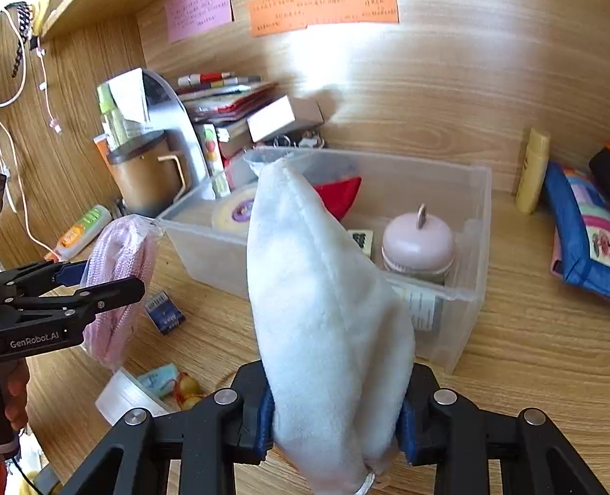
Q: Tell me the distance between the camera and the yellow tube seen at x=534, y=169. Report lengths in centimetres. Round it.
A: 26
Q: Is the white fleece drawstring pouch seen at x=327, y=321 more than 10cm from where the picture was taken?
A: no
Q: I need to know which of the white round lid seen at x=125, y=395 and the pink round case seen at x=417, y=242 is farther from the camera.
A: pink round case
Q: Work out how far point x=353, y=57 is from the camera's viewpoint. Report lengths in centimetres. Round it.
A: 33
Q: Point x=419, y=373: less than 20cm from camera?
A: yes
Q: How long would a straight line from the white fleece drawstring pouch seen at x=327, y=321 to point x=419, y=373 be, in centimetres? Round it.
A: 4
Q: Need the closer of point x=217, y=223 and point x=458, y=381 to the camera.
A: point x=458, y=381
